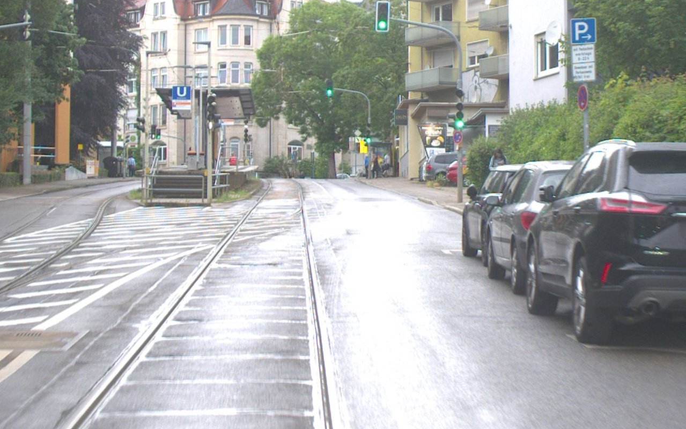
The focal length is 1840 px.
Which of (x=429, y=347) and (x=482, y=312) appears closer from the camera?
(x=429, y=347)

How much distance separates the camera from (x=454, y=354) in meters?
14.3

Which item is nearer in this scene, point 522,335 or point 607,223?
point 607,223

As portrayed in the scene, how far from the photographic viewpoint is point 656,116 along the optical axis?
33.7m

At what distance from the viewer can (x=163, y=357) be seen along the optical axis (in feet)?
46.1

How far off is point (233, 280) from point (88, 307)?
399cm

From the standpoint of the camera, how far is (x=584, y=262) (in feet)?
50.3

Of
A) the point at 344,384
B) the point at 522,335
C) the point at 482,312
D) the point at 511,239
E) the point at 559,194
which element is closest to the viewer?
the point at 344,384

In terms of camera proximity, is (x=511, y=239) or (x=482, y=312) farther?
(x=511, y=239)

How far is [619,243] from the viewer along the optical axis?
47.6 feet

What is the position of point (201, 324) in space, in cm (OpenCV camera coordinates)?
(-128, 99, 1666)

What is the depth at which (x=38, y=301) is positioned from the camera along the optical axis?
19065 mm

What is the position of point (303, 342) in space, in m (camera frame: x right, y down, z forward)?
(-0.32, 1.04, 15.06)

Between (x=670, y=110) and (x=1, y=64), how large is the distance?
44.7 metres

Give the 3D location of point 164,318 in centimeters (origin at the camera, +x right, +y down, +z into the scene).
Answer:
(-168, 97, 1726)

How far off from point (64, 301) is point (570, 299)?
5.22 m

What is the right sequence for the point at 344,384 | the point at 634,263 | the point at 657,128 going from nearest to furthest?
1. the point at 344,384
2. the point at 634,263
3. the point at 657,128

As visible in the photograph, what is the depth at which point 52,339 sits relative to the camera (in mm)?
15188

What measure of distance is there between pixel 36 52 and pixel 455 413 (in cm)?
6492

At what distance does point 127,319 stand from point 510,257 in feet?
23.4

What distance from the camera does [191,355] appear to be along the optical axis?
14044mm

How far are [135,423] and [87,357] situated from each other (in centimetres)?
345

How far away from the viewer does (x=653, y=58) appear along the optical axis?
141 feet
